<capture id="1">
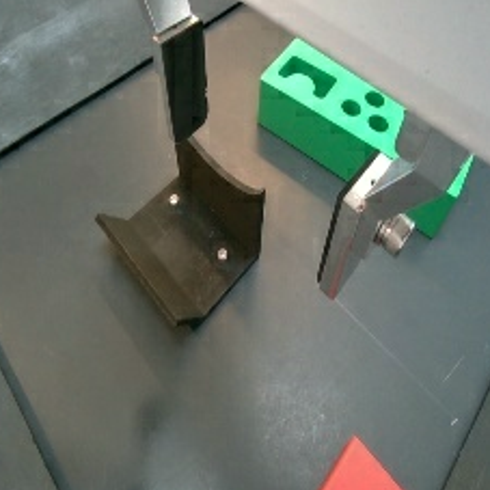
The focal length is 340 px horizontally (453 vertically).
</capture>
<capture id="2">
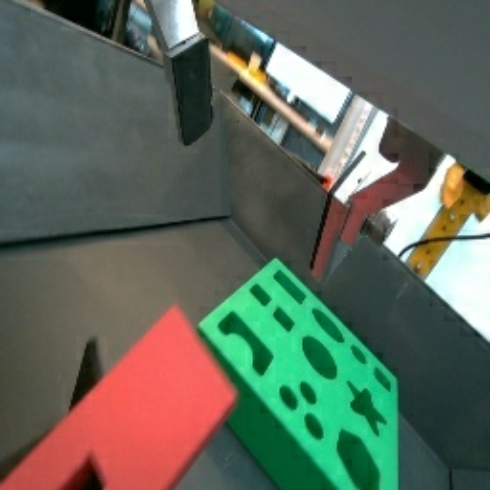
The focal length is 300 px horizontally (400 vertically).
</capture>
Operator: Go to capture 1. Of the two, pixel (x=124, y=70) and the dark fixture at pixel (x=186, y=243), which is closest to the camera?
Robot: The dark fixture at pixel (x=186, y=243) is the nearer one.
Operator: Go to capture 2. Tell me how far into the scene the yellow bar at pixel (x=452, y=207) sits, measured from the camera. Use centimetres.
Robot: Around 49.5 cm.
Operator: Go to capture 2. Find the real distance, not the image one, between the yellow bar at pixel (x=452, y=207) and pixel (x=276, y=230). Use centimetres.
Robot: Roughly 30.0 cm.
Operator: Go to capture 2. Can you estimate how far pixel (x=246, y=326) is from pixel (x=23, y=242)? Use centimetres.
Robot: Best guess: 25.7 cm.
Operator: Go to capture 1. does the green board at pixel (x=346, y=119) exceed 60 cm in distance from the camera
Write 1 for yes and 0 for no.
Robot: 0
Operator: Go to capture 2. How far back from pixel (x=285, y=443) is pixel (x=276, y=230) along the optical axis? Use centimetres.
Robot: It's 30.9 cm farther away.
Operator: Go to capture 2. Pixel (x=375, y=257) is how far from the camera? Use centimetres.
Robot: The depth is 51.4 cm.
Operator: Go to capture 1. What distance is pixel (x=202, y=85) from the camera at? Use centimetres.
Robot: I'd say 17.2 cm.
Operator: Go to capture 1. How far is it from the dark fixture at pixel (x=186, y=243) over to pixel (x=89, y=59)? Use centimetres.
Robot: Estimated: 25.4 cm.
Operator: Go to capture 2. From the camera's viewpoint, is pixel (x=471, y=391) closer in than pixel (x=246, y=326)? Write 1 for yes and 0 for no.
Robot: 0
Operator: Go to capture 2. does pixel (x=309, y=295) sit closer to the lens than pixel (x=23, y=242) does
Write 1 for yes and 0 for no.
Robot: 0
